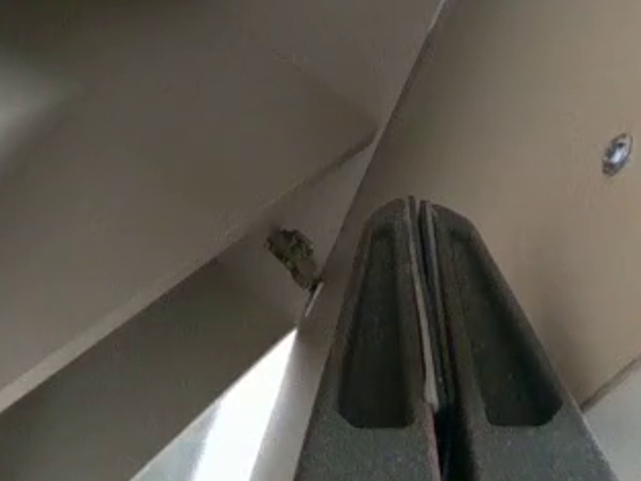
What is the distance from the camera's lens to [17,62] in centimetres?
46.4

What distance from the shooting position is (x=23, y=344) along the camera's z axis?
13.07 inches

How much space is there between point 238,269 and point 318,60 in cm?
26.6

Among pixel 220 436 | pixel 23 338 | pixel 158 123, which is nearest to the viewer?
pixel 23 338

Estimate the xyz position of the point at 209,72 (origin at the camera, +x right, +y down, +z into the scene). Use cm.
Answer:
(-8.2, -12.7, 51.6)

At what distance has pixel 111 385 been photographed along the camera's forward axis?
62.8 cm

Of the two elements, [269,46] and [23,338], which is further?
[269,46]

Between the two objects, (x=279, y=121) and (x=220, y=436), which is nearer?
(x=279, y=121)

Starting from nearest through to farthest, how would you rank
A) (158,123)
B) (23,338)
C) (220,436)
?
(23,338), (158,123), (220,436)

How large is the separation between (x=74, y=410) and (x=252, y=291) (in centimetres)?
21.2

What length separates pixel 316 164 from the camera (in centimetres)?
47.8

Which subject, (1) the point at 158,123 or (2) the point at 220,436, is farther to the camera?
(2) the point at 220,436

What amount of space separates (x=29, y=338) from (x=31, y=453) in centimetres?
28.8

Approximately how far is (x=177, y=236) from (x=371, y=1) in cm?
22.3

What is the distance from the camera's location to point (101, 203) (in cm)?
40.3

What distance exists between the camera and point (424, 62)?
47.2 centimetres

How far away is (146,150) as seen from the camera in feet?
1.45

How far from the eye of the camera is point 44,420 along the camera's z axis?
1.930ft

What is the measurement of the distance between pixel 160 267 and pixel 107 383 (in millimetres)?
291

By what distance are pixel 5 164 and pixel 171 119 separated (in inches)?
4.40

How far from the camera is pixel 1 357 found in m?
0.32

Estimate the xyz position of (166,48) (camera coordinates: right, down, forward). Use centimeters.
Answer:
(-11.5, -14.6, 52.1)

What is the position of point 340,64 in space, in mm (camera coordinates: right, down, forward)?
(17, -137, 524)
